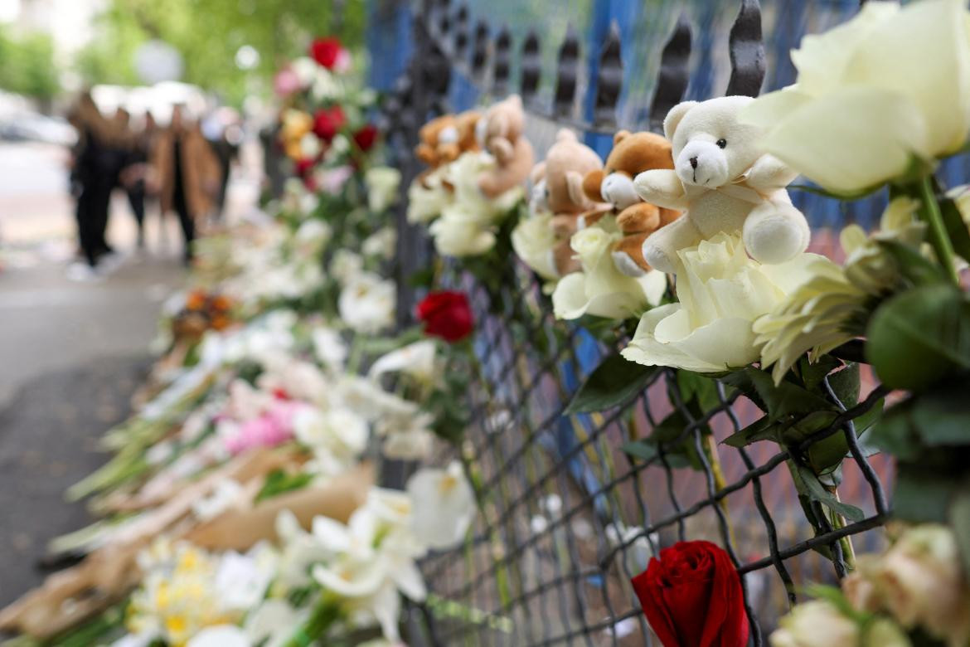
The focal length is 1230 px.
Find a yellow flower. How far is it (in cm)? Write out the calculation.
Position in the image: (836, 293)
Opposite edges: (764, 365), (916, 201)
Size in the image = √((916 − 764)² + (365 − 201)²) = 224 px
Physical size ≈ 9.8 cm
Depth = focal length × physical size / size in the image = 1230 × 9.8 / 224 = 53.8 cm
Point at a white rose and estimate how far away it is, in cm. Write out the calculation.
Position in the image: (714, 308)
Opposite edges: (638, 362), (817, 255)
Size in the image = √((817 − 638)² + (362 − 255)²) = 209 px
Physical size ≈ 10.4 cm
Depth = focal length × physical size / size in the image = 1230 × 10.4 / 209 = 61.2 cm
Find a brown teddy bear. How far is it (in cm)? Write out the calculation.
Position in the image: (565, 192)
Opposite edges: (562, 275), (565, 128)
Size in the image = √((565 − 562)² + (275 − 128)²) = 147 px
Physical size ≈ 10.3 cm
Depth = focal length × physical size / size in the image = 1230 × 10.3 / 147 = 86.2 cm
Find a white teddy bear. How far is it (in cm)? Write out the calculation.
Position in the image: (720, 187)
Opposite edges: (666, 115), (779, 261)
Size in the image = √((779 − 666)² + (261 − 115)²) = 185 px
Physical size ≈ 9.4 cm
Depth = focal length × physical size / size in the image = 1230 × 9.4 / 185 = 62.5 cm
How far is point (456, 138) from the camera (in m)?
1.198
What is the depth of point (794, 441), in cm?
63.6
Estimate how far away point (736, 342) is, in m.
0.604
